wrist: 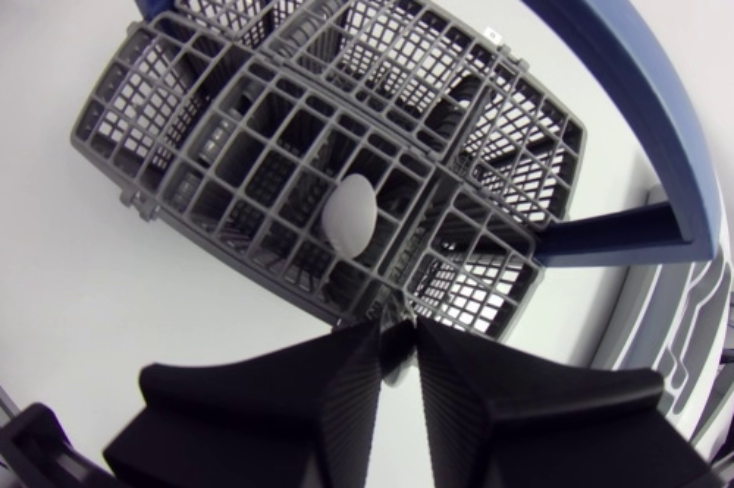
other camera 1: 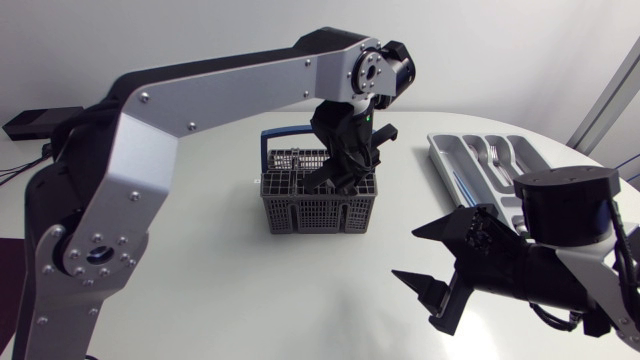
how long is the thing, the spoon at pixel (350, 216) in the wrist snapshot approximately 2.4 centimetres
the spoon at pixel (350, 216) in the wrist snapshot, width approximately 1.7 centimetres
